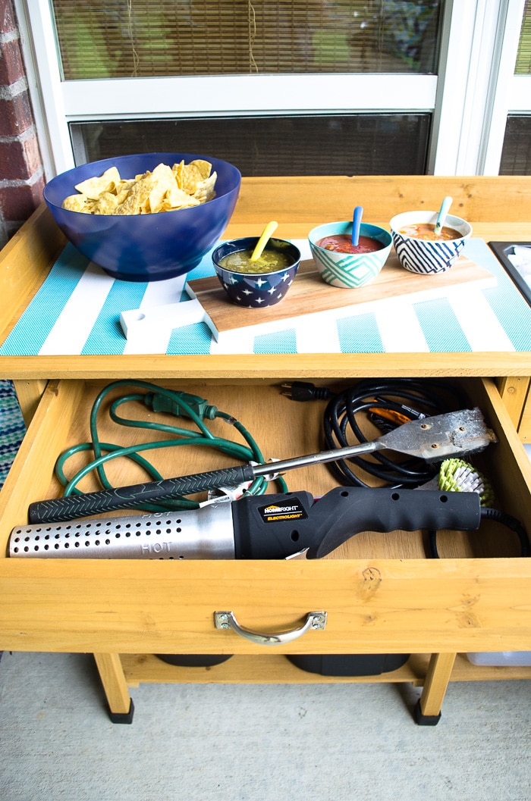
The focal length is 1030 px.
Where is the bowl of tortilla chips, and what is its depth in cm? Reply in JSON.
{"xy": [144, 211], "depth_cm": 132.7}
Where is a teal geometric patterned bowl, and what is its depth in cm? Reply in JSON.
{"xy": [349, 262], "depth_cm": 131.2}
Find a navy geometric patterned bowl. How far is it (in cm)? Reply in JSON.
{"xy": [256, 281], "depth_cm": 126.7}
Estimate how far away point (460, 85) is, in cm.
156.3
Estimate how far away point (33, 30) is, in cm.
150.2
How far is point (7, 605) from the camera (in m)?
1.118
